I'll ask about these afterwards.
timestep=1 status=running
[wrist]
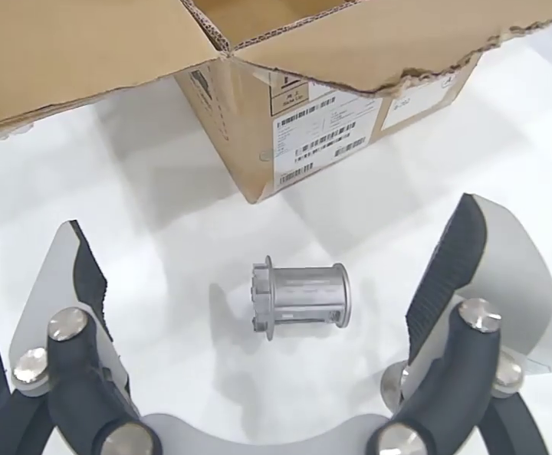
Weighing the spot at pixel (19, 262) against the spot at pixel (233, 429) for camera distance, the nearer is the spot at pixel (233, 429).
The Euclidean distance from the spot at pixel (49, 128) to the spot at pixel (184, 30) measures twenty-six centimetres.
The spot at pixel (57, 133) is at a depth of thirty-six centimetres.
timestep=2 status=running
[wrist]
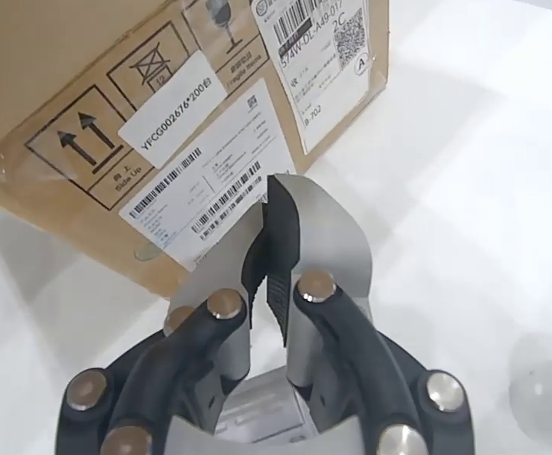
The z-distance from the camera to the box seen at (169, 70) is fourteen centimetres.
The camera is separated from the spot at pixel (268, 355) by twenty-three centimetres.
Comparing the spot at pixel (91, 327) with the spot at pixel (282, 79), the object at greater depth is the spot at pixel (91, 327).
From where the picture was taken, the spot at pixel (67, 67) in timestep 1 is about sixteen centimetres away.
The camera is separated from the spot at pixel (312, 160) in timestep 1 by thirty centimetres.
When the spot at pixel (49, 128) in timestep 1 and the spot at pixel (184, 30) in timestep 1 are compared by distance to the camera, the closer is the spot at pixel (184, 30) in timestep 1.
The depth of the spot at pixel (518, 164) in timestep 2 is twenty-three centimetres.
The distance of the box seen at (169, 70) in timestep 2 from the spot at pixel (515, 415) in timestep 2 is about twenty-two centimetres.
